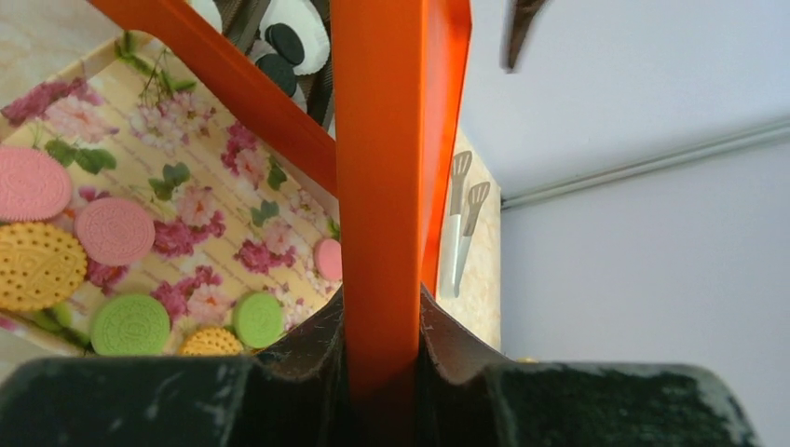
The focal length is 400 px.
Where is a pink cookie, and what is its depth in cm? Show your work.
Position in the image: (114, 223)
Endpoints: (98, 200), (134, 261)
Size in the image = √((134 − 98)² + (261 − 200)²) = 71 px
Actual size ≈ 4.4 cm
Distance from the camera = focal length × actual size / size in the image = 400 × 4.4 / 71 = 24.8 cm
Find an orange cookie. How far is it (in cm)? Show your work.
Position in the image: (42, 253)
Endpoints: (43, 223), (43, 308)
Size in the image = 308 − 223 = 85 px
Actual size ≈ 4.7 cm
Distance from the camera = focal length × actual size / size in the image = 400 × 4.7 / 85 = 22.1 cm
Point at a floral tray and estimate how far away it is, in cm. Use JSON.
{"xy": [124, 116], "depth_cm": 28.2}
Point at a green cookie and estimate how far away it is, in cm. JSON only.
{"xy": [259, 311], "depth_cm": 32.8}
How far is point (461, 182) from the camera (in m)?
0.773
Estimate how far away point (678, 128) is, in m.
0.788
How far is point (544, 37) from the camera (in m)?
0.676
